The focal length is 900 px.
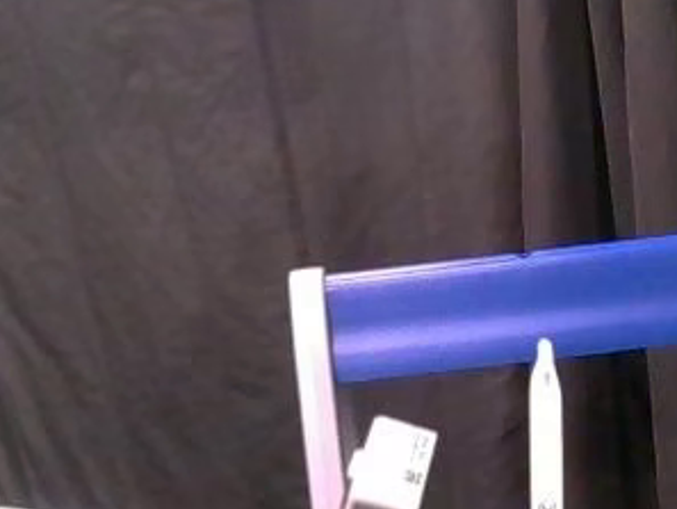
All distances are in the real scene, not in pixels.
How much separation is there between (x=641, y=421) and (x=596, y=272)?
23.95 inches

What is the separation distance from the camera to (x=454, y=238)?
1210 millimetres

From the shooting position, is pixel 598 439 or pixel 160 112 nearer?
pixel 598 439

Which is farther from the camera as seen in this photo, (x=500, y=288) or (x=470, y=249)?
(x=470, y=249)

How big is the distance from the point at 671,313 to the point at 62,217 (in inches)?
43.69

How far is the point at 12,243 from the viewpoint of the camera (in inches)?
59.08

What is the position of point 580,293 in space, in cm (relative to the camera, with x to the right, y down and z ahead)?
(15.3, 2.4, 55.6)

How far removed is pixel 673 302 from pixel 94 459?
3.855 ft

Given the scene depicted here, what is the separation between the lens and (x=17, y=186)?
1482 millimetres

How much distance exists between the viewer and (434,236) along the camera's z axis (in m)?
1.235

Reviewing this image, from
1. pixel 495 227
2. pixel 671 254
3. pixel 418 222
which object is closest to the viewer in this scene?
pixel 671 254

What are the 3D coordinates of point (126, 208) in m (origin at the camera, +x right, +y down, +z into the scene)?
(-0.309, -0.065, 1.416)

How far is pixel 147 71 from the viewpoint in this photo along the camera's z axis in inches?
53.83

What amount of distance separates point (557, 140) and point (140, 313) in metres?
0.716

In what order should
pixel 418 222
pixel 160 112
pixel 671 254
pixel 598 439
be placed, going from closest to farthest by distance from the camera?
1. pixel 671 254
2. pixel 598 439
3. pixel 418 222
4. pixel 160 112

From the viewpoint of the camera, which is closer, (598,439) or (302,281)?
(302,281)

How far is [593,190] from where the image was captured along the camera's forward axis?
1051 mm

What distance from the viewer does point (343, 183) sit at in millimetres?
1279

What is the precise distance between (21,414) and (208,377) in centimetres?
35.2

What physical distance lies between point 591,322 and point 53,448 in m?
1.192

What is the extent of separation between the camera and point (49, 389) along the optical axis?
1.520 m

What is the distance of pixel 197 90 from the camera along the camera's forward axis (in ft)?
4.402

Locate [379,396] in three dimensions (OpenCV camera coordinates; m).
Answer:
(0.058, 0.197, 1.249)
